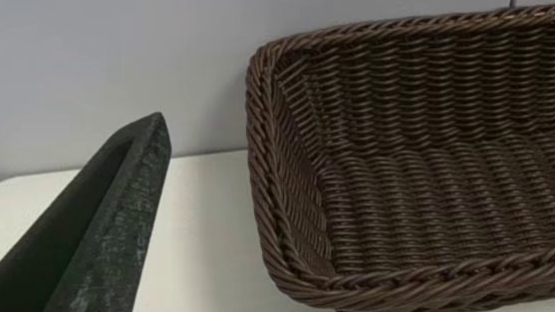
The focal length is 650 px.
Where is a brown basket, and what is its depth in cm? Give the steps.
Pixel: (459, 193)
Edges: (513, 9), (550, 296)
Size in pixels = √((550 − 513)² + (296 − 9)²) = 289 px
True size ≈ 18.7 cm
Depth = focal length × true size ÷ size in pixels = 650 × 18.7 ÷ 289 = 42.1 cm
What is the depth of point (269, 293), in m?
0.417
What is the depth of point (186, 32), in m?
0.419
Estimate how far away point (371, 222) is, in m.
0.439
